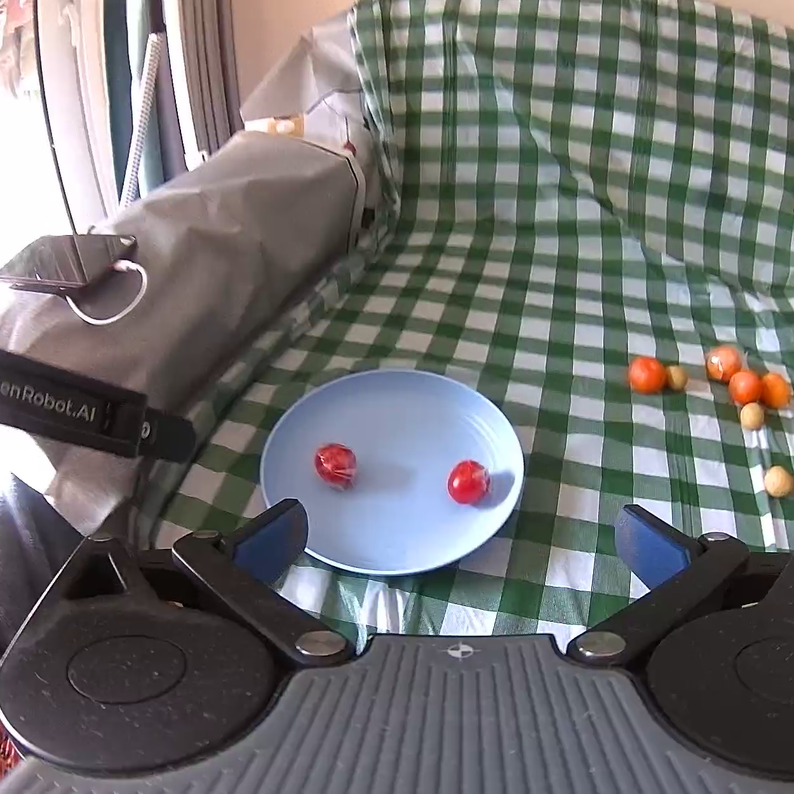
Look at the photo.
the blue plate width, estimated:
19.4 centimeters.
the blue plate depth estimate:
39.1 centimeters.
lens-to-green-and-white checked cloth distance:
59.7 centimeters.
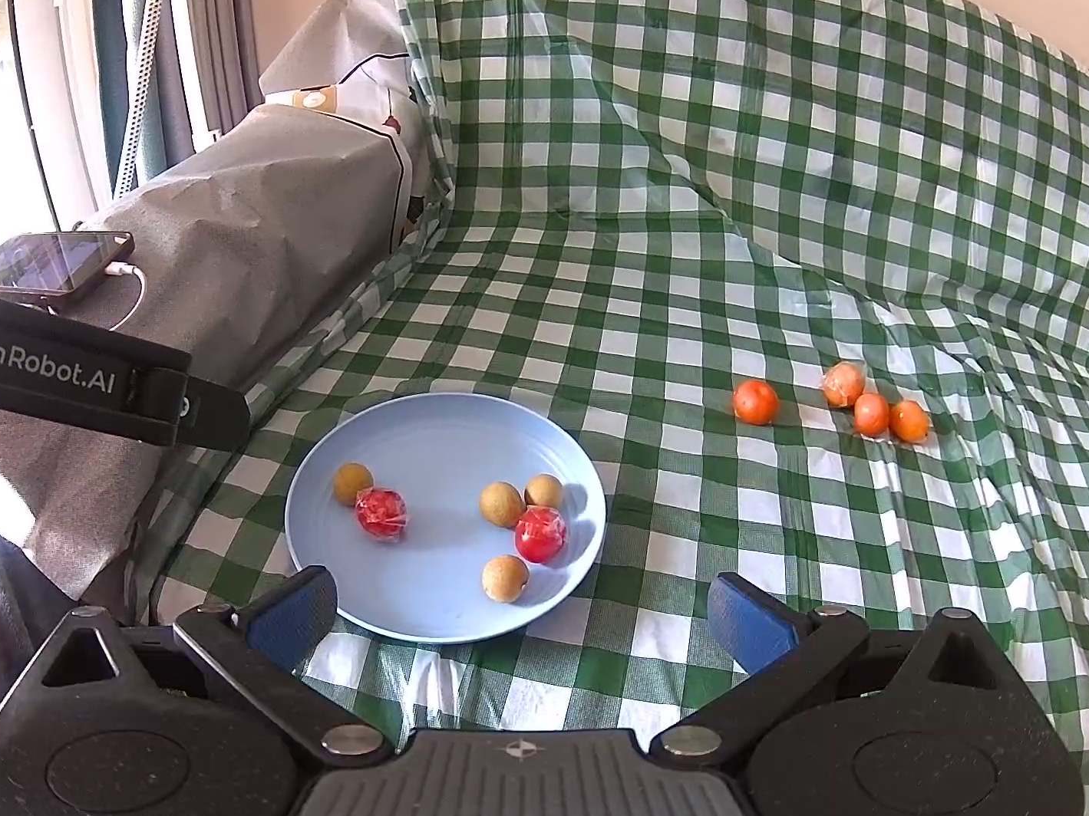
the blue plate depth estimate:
39.2 centimeters.
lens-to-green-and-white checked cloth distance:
58.2 centimeters.
